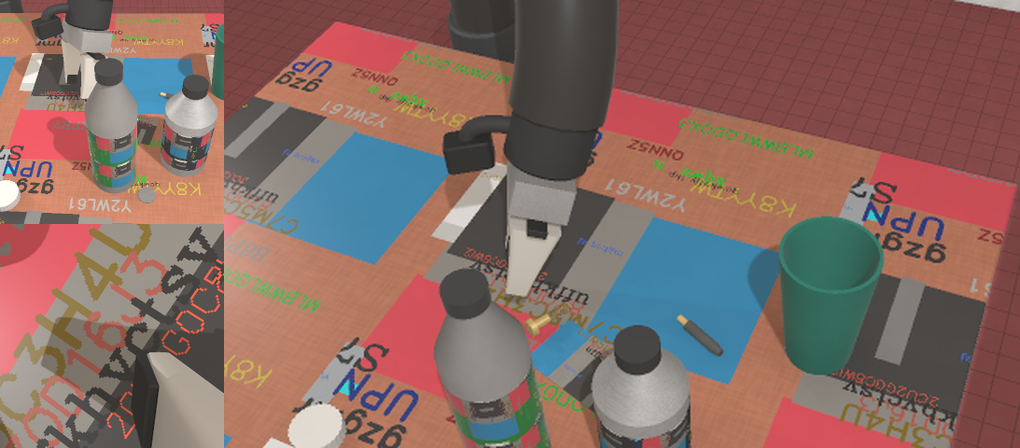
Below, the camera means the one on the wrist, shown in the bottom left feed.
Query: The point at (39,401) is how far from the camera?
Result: Somewhere near 5.2 inches.
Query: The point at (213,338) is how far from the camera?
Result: Somewhere near 4.9 inches.
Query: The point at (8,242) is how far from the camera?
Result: Somewhere near 5.1 inches.
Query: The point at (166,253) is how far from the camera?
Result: Somewhere near 4.9 inches.
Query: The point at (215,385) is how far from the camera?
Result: Somewhere near 4.9 inches.
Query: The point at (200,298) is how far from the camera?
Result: Somewhere near 4.8 inches.
